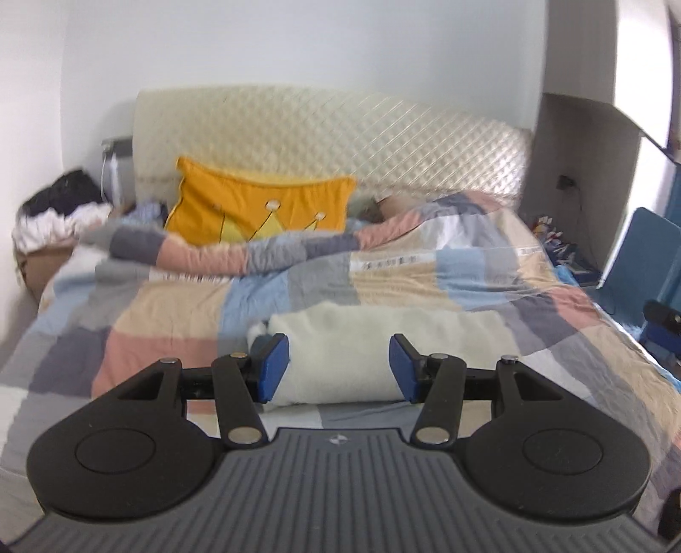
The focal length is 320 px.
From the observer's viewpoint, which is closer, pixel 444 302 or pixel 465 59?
pixel 444 302

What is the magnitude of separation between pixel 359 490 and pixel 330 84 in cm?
141.3

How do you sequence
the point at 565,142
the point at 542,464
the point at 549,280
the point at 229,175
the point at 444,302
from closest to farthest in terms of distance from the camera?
the point at 542,464 → the point at 444,302 → the point at 549,280 → the point at 229,175 → the point at 565,142

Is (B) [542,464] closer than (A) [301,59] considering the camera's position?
Yes

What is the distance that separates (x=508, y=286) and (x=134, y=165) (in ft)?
4.81

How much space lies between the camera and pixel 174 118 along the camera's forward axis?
104.7 centimetres

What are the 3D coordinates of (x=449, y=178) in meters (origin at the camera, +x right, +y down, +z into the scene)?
(0.481, -0.401, 1.360)

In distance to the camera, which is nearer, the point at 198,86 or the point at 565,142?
the point at 198,86

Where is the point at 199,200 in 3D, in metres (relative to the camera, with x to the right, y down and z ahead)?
(-0.493, -0.228, 1.017)

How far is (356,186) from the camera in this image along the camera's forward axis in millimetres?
1205

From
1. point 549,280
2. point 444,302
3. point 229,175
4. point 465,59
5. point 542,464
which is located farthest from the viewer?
point 465,59

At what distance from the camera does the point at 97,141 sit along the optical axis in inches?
42.52

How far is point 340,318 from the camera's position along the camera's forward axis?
594mm

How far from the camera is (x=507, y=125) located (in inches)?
51.49

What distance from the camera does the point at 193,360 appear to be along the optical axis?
55.4 cm

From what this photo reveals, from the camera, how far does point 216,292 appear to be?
0.77 metres

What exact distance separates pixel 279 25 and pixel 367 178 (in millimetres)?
782

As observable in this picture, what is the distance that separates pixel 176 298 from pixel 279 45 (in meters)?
1.07

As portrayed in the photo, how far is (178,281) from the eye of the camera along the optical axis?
75.3 centimetres

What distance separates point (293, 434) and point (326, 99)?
4.171 ft

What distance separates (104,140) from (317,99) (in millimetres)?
995

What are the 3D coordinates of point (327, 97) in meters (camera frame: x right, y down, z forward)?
(-0.062, -0.658, 1.129)

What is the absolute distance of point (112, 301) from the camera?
638 millimetres
